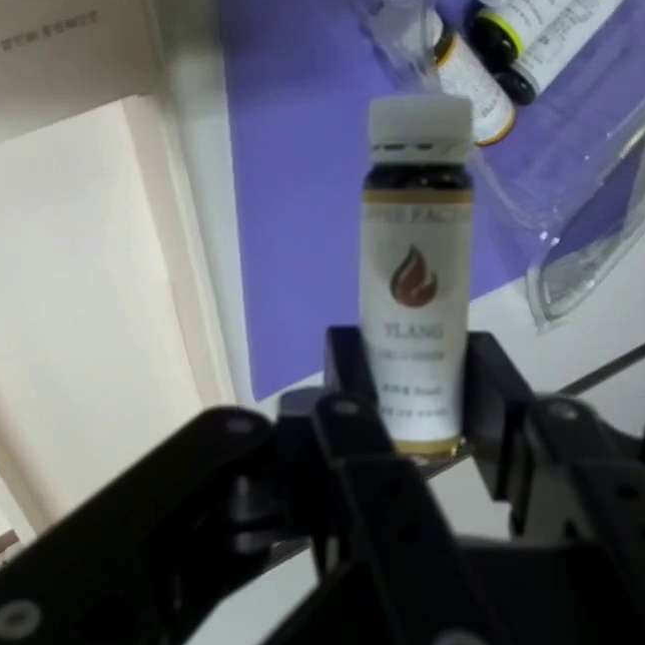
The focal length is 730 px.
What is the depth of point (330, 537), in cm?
10.9
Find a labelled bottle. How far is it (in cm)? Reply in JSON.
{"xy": [511, 24], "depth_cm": 28.0}
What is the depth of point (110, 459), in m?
0.315
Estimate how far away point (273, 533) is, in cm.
12.2
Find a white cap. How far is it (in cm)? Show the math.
Location: (422, 124)
Edge pixels: (370, 128), (471, 128)
Size in pixels = 471 - 370 = 101 px
True size ≈ 2.1 cm
Distance from the camera = focal length × true size / size in pixels = 730 × 2.1 / 101 = 15.2 cm
